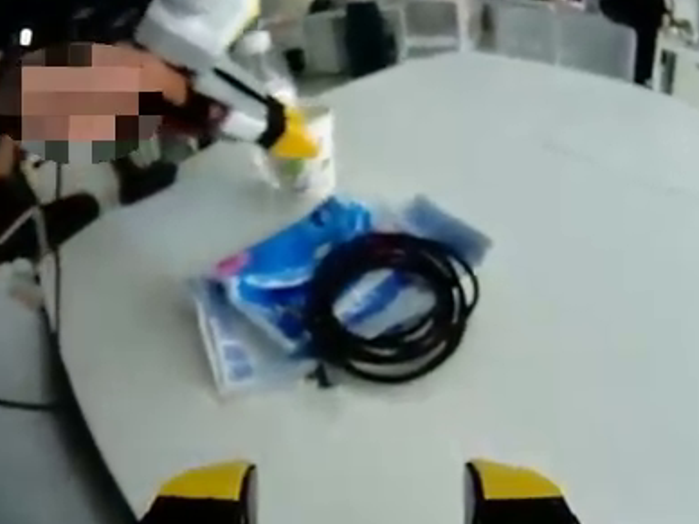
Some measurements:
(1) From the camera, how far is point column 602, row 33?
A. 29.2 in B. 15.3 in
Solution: A
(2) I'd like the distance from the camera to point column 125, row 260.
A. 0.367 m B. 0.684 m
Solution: A
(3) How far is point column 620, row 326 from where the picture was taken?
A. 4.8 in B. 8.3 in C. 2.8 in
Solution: B
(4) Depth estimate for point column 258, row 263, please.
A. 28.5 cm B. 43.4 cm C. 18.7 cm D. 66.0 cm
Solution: A
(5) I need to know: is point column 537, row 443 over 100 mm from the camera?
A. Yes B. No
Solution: A
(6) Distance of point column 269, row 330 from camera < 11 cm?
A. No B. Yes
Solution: A
